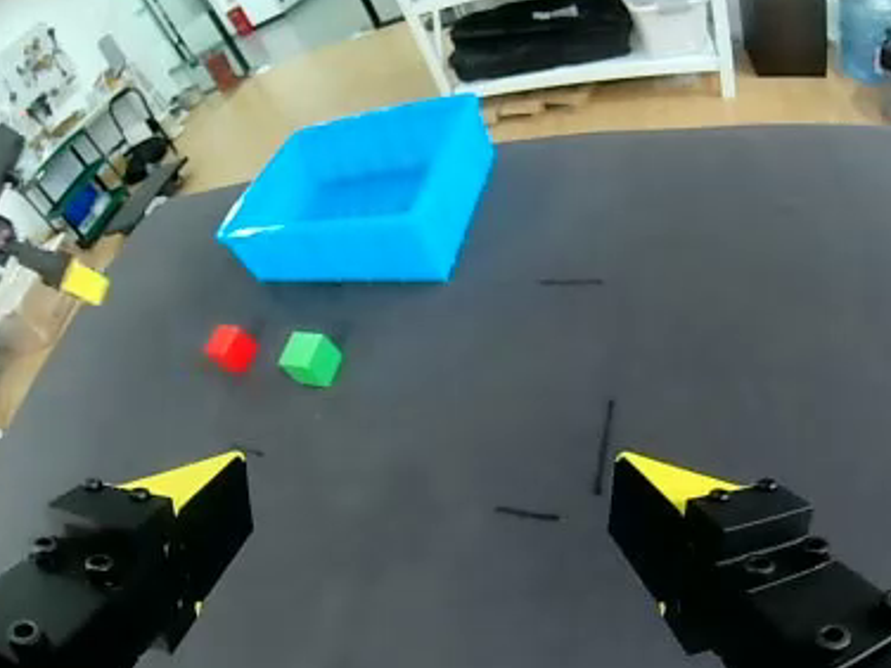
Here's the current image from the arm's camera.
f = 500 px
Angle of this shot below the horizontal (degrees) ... 48°
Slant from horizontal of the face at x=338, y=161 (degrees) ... 83°
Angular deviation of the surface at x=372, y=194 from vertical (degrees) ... 88°
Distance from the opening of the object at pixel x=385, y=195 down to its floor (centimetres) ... 7 centimeters
